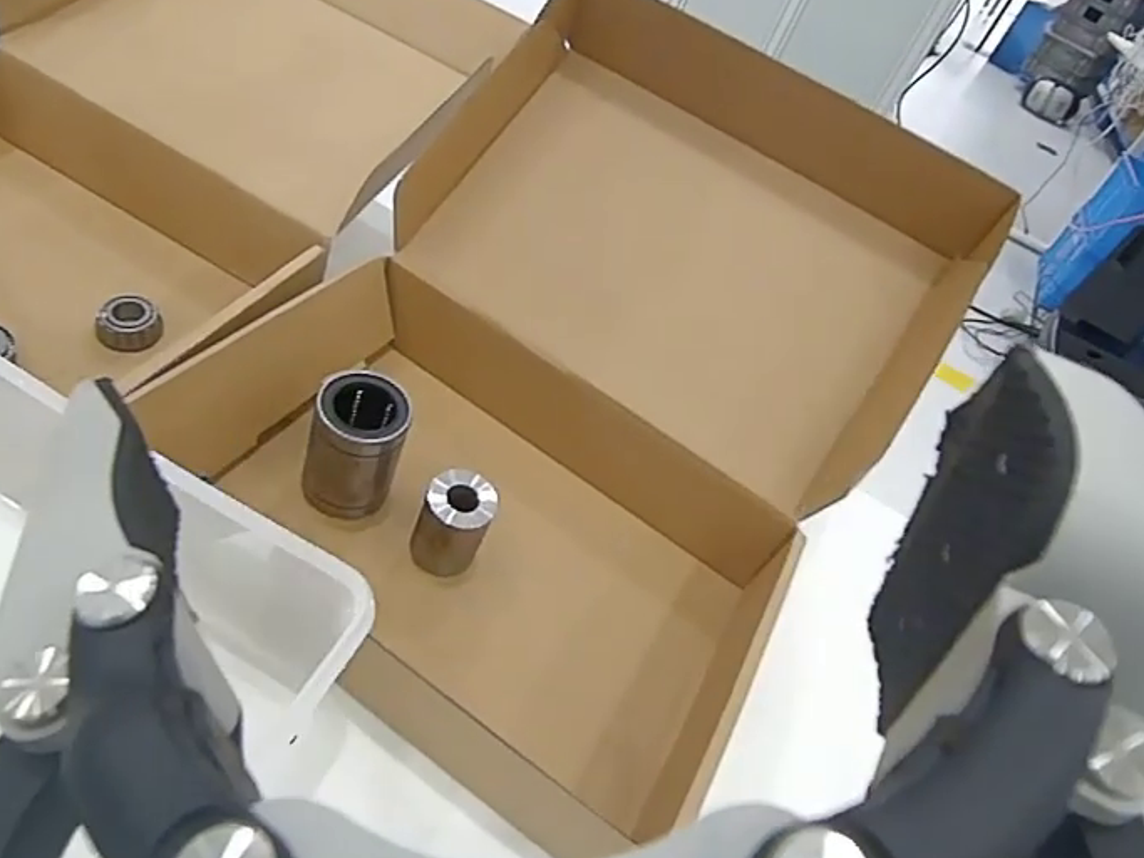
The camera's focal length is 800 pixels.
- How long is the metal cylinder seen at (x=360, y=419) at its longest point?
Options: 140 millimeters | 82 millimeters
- 82 millimeters
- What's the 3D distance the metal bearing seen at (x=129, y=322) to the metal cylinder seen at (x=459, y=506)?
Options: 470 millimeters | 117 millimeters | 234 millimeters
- 234 millimeters
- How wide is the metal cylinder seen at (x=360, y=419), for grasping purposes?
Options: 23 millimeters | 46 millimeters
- 46 millimeters
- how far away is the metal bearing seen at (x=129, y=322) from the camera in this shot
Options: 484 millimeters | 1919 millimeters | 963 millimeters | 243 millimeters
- 484 millimeters
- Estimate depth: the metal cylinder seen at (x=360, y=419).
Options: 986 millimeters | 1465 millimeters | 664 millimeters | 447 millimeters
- 447 millimeters
